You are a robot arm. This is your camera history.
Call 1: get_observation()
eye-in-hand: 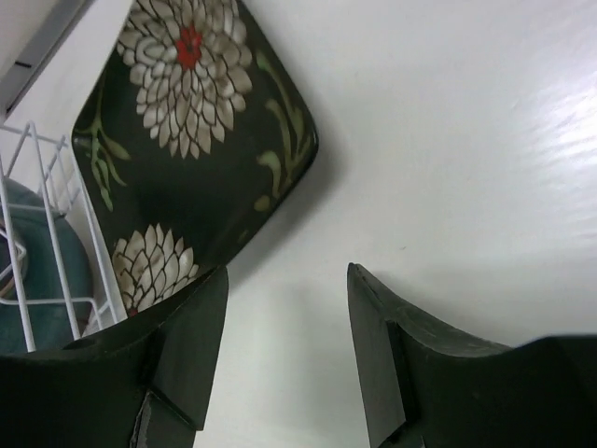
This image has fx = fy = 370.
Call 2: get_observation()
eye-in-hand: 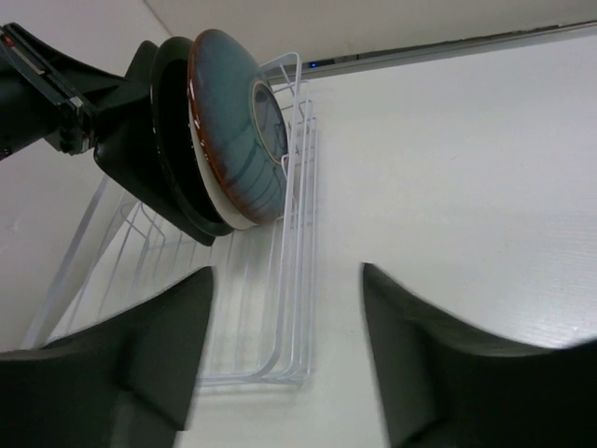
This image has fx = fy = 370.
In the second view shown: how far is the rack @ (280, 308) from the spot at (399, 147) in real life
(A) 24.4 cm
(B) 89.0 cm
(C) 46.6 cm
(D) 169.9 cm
A
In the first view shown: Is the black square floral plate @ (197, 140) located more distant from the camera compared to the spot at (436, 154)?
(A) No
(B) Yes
B
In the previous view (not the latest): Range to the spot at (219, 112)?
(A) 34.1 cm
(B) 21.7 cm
B
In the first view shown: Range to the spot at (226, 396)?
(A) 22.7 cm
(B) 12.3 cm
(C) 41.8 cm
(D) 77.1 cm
A
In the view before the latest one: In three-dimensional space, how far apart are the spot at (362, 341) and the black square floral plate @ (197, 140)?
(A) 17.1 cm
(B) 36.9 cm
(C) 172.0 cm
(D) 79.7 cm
A
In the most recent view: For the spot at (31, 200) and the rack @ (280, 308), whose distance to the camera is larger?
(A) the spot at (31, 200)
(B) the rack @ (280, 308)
A
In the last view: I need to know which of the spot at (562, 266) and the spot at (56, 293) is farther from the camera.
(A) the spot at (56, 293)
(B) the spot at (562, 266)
A
